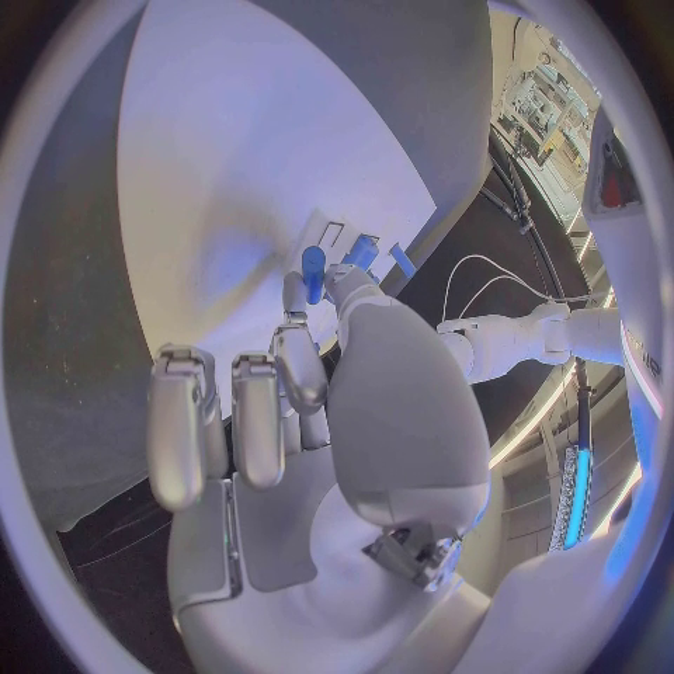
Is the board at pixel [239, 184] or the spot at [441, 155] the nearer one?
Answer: board at pixel [239, 184]
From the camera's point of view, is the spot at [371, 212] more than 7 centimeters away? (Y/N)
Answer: Y
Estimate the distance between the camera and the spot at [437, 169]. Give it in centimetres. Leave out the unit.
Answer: 17.2
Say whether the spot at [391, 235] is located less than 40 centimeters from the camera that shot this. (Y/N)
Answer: Y
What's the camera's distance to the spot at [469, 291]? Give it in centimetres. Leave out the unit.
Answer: 58.5
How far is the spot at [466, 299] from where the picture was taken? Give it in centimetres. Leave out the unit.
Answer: 60.0
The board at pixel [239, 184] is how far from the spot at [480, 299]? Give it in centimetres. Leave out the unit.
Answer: 77.4
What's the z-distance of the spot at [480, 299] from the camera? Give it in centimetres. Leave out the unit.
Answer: 56.4
